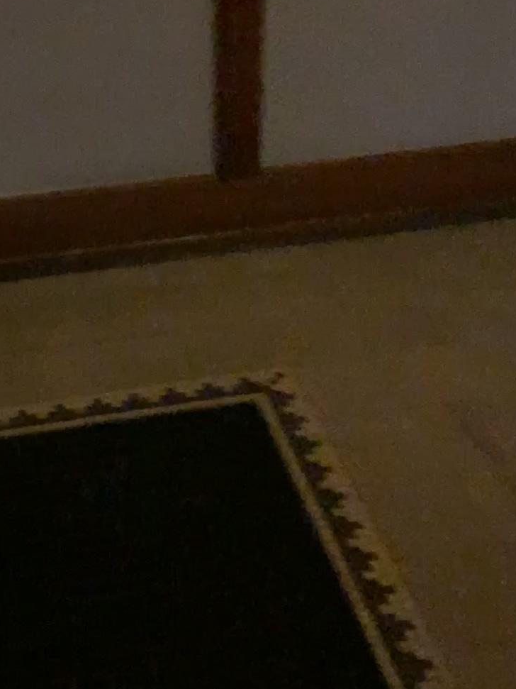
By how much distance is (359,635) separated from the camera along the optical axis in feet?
6.25

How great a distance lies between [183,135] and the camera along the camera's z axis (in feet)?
9.07

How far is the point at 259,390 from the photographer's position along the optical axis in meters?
2.44

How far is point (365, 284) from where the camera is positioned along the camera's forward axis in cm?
281

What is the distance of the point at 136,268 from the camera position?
2848 mm

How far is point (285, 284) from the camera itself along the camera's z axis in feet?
9.20

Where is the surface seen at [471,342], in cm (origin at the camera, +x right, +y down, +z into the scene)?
(48, -1, 261)

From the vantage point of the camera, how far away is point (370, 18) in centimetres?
273

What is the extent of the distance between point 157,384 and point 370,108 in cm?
94

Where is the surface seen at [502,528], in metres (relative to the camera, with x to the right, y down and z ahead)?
(0.44, 0.33, 2.12)

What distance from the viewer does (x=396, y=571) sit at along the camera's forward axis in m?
2.03

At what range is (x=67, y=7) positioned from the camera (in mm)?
2512

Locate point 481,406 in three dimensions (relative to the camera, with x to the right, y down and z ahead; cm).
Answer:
(46, 13, 242)
